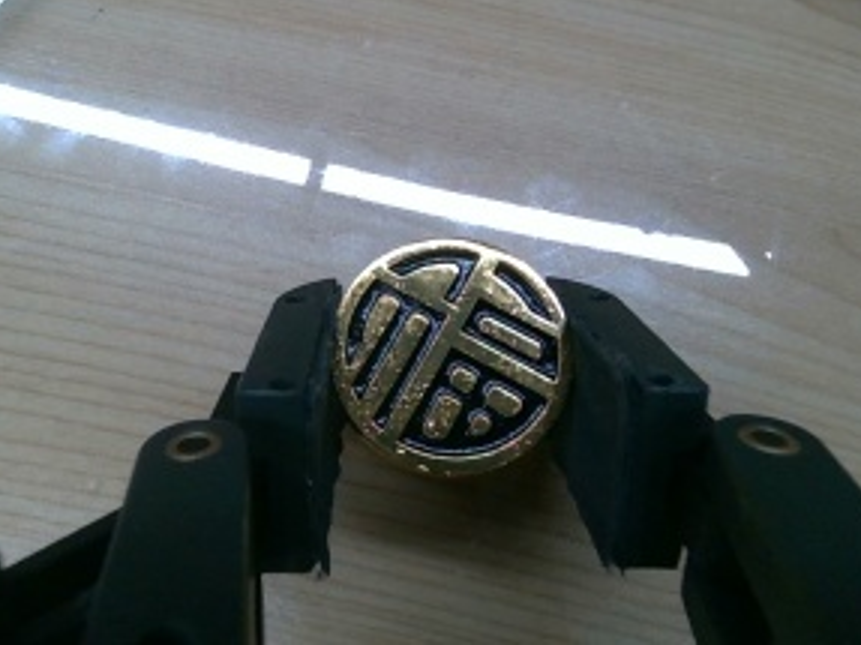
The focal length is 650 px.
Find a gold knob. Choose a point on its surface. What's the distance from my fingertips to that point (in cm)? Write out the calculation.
Where the fingertips would meet: at (437, 322), depth ≈ 11.2 cm
Gold knob: at (451, 358), depth ≈ 8.5 cm
Ahead = object depth - fingertip depth = 8.5 - 11.2 = -2.7 cm
Right of the fingertips ≈ 0.0 cm
Down from the fingertips ≈ 0.3 cm
Total distance = √(ahead² + right² + down²) = √((-2.7)² + 0.0² + 0.3²) = 2.7 cm
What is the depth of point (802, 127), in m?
0.133
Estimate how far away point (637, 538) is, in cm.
7.3
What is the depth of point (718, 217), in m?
0.127
